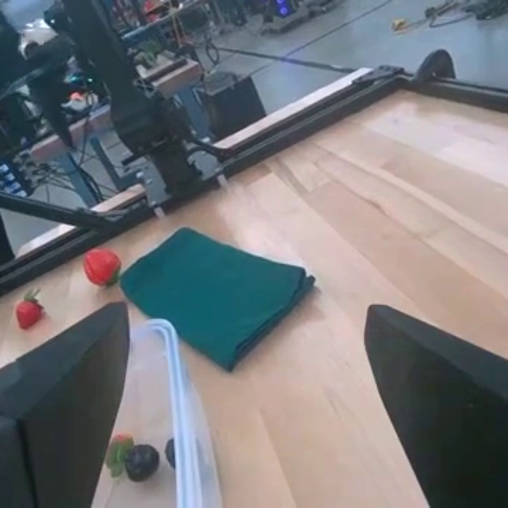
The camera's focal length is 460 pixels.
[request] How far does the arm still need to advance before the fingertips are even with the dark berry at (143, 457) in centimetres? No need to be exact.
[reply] 14 centimeters
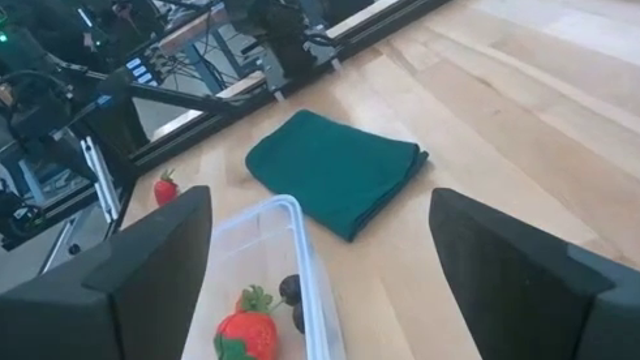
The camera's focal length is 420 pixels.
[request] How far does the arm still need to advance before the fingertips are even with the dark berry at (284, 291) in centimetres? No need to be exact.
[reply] 18 centimeters
